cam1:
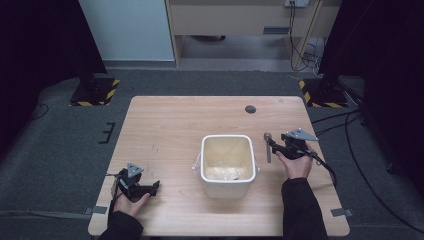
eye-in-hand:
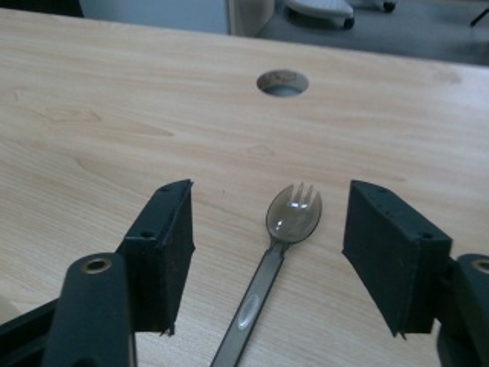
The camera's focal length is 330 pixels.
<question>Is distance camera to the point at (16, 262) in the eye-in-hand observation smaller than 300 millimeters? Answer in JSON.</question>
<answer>{"result": true}</answer>
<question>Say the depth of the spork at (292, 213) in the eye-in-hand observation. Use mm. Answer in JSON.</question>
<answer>{"result_mm": 203}</answer>
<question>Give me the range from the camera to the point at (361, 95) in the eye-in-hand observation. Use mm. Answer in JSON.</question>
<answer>{"result_mm": 305}</answer>
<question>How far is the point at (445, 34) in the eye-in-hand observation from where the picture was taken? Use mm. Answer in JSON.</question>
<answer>{"result_mm": 1648}</answer>
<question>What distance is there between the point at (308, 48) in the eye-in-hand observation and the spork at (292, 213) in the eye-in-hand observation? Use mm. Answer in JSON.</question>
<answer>{"result_mm": 241}</answer>
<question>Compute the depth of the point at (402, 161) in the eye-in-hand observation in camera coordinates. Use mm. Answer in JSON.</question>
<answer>{"result_mm": 245}</answer>
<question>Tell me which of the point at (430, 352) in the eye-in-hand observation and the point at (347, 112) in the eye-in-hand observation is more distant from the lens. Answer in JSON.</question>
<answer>{"result": "point at (347, 112) in the eye-in-hand observation"}</answer>
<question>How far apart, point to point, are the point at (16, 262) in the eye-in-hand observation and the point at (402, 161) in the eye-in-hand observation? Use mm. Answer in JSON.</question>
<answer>{"result_mm": 267}</answer>
